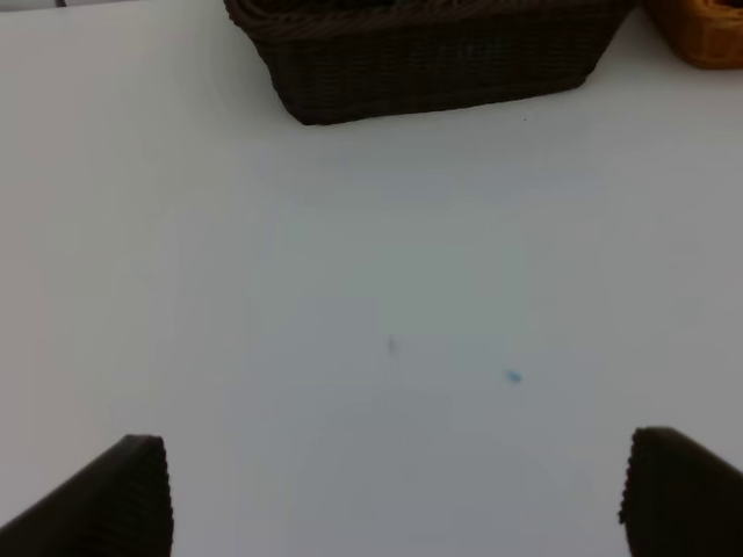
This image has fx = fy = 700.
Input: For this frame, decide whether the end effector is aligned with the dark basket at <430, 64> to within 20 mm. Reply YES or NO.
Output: NO.
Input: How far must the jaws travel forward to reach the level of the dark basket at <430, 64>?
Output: About 43.0 cm.
